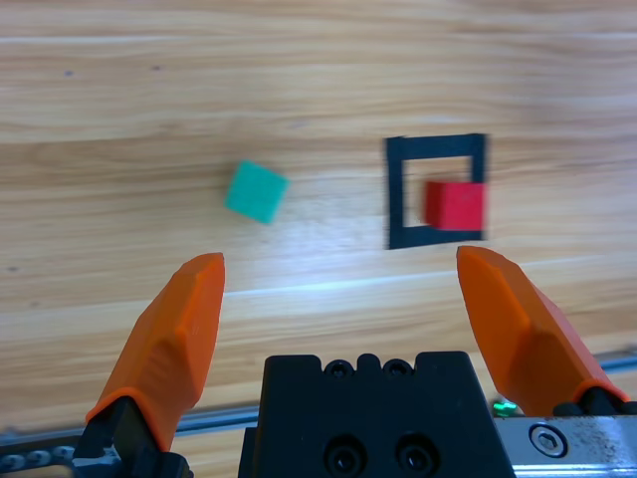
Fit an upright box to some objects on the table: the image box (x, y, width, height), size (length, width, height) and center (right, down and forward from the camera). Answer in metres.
1. red cube: [423, 181, 62, 50], [0.042, 0.040, 0.040], [0.118, -0.031, 0.352] m

